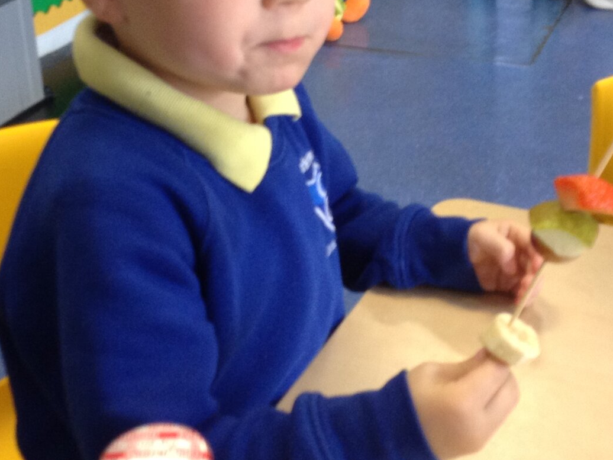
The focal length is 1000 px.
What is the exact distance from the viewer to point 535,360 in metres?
0.71

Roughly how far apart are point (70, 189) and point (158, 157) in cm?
7

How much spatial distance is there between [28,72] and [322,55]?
0.93 m

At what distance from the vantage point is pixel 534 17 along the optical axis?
3.39 metres

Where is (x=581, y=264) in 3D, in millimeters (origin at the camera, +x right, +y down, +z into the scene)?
(226, 28, 826)

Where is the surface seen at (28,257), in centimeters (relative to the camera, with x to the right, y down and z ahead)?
(-19, 2, 69)

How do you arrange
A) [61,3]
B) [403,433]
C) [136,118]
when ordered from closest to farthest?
[403,433] → [136,118] → [61,3]

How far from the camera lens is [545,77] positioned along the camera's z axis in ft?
9.52

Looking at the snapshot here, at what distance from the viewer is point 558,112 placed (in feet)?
8.76

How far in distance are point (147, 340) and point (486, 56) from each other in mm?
2610

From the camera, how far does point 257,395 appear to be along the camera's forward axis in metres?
0.78

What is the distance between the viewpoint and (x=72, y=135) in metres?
0.69

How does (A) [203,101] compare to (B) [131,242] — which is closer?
(B) [131,242]

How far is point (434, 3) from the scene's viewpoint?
139 inches

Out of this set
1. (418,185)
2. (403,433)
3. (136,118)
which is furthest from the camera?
(418,185)

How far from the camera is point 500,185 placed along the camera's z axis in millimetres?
2303

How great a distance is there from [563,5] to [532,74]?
73 centimetres

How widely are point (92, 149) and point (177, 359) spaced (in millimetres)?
152

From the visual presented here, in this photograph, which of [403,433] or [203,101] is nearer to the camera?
[403,433]

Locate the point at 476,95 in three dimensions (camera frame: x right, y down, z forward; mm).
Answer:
(476, -377, 2791)

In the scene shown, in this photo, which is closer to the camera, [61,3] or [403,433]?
[403,433]

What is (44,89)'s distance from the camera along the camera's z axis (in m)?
2.68

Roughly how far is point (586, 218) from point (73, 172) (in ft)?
1.10
